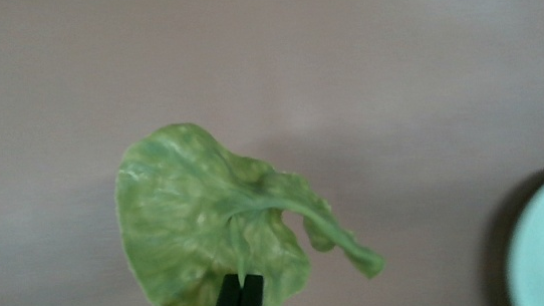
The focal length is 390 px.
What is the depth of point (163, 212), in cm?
16.0
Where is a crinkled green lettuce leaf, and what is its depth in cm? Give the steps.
Pixel: (200, 207)
Edge pixels: (126, 252), (308, 187)
Span in the image = √((308 - 126)² + (252 - 187)²) = 193 px
Physical span ≈ 8.3 cm
Depth = focal length × physical span / span in the image = 390 × 8.3 / 193 = 16.8 cm
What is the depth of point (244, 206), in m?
0.16
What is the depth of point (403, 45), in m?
0.35
